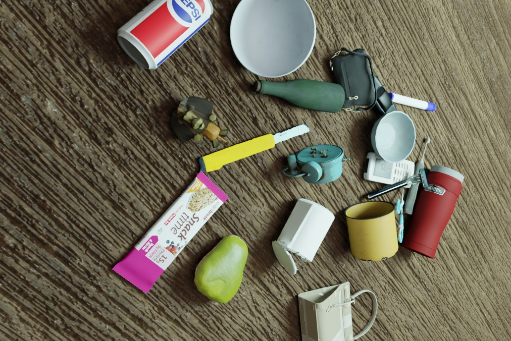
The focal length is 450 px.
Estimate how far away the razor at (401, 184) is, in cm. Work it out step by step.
Opposite edges: (364, 197), (428, 182)
Physical size parallel to the image plane ~ 13.9 cm
Size in pixels = sqrt((428 - 364)**2 + (197 - 182)**2) = 66 px
Depth = focal length * physical size / size in pixels = 450 * 13.9 / 66 = 94.8 cm
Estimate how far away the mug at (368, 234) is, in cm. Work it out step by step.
Opposite edges: (371, 201), (371, 261)
Physical size parallel to the image plane ~ 12.1 cm
Size in pixels = 261 - 201 = 60 px
Depth = focal length * physical size / size in pixels = 450 * 12.1 / 60 = 90.8 cm
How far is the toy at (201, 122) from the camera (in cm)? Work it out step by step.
Opposite edges: (173, 130), (227, 130)
Physical size parallel to the image plane ~ 8.5 cm
Size in pixels = 227 - 173 = 54 px
Depth = focal length * physical size / size in pixels = 450 * 8.5 / 54 = 70.8 cm
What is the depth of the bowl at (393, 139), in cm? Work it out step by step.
Opposite edges: (393, 111), (393, 162)
Physical size parallel to the image plane ~ 10.6 cm
Size in pixels = 162 - 111 = 51 px
Depth = focal length * physical size / size in pixels = 450 * 10.6 / 51 = 93.5 cm
